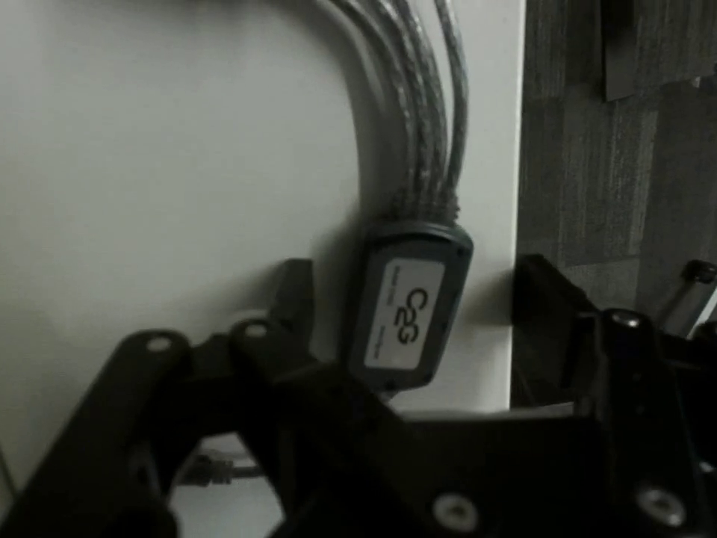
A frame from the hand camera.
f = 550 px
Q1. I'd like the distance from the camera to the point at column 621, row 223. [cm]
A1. I'd say 184 cm.

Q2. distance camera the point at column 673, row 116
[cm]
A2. Roughly 169 cm.

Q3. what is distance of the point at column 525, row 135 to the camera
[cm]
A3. The camera is 168 cm from the point at column 525, row 135.

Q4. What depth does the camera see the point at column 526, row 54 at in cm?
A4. The point at column 526, row 54 sits about 156 cm away.

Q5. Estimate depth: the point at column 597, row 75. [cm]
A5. About 160 cm from the camera.

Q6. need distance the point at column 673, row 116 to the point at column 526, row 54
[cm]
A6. Roughly 51 cm.

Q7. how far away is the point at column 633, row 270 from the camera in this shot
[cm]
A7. Depth: 193 cm.

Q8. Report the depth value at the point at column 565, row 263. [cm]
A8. I'd estimate 191 cm.

